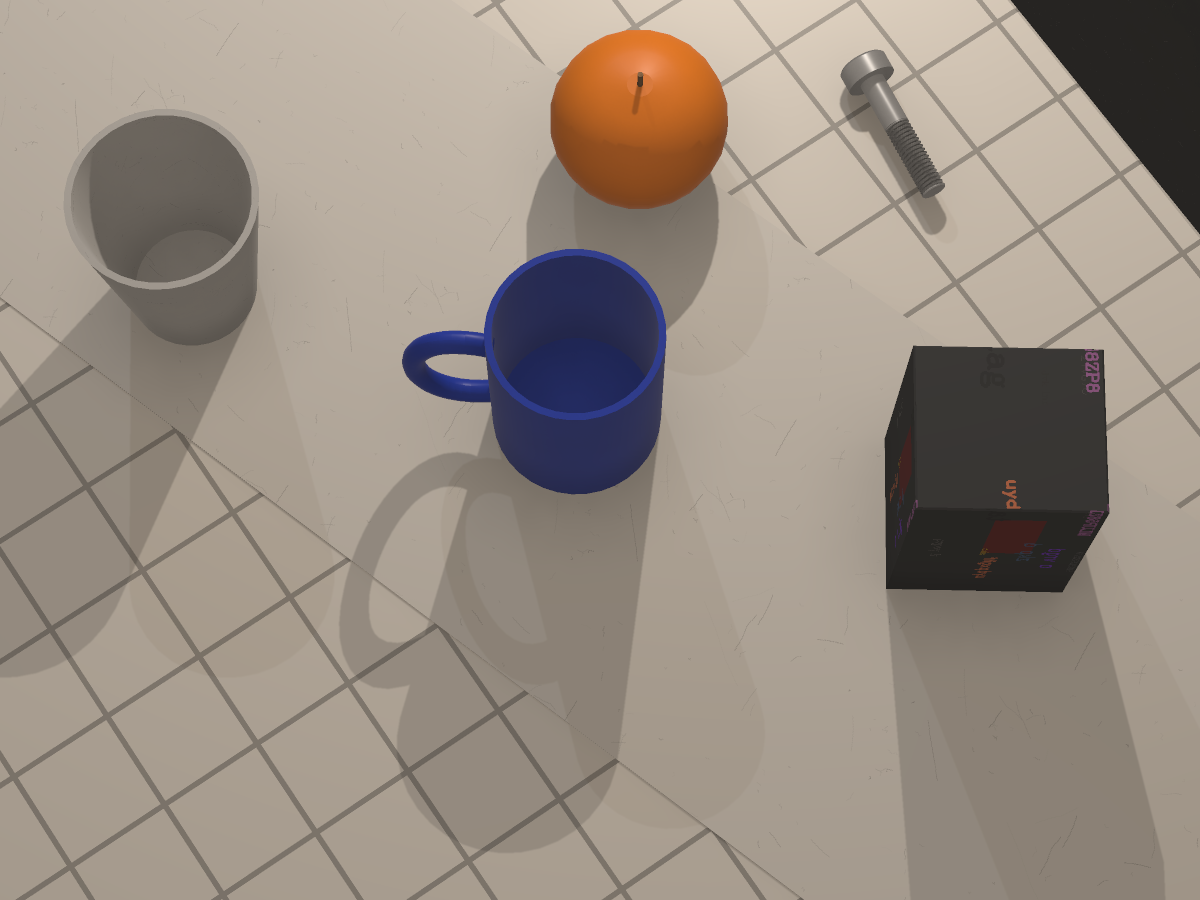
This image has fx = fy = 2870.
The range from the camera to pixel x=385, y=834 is 1.22 metres.
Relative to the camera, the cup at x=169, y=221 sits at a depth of 1.29 metres.
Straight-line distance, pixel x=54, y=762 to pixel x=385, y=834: 0.15 metres.
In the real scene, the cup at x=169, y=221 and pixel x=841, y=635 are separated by 0.35 metres, point to point.
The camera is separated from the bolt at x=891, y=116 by 1.30 metres.
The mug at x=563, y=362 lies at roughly 1.28 metres from the camera.
